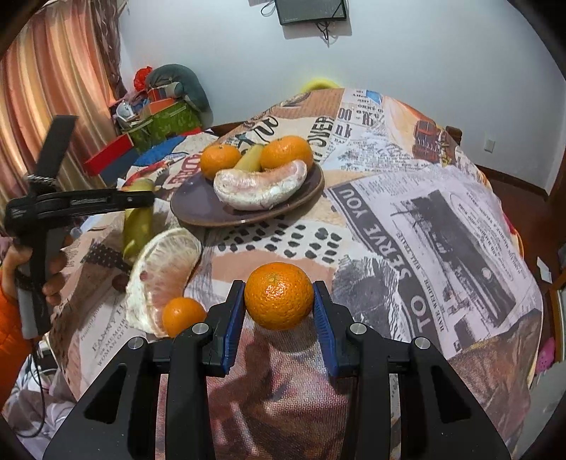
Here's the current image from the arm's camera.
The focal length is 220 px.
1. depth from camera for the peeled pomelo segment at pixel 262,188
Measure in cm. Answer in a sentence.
I'd say 22cm.
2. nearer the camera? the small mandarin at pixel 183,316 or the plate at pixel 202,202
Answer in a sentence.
The nearer one is the small mandarin.
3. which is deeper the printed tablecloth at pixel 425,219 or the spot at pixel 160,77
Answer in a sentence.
It's the spot at pixel 160,77.
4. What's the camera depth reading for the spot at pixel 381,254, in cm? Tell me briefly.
About 17cm from the camera.
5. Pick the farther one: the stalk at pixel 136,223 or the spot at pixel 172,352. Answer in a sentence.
The stalk at pixel 136,223 is the farther one.
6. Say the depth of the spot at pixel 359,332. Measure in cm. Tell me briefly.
Depth: 7cm.
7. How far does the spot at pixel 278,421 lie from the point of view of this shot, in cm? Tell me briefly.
About 9cm.
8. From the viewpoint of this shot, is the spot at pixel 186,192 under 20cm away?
No.
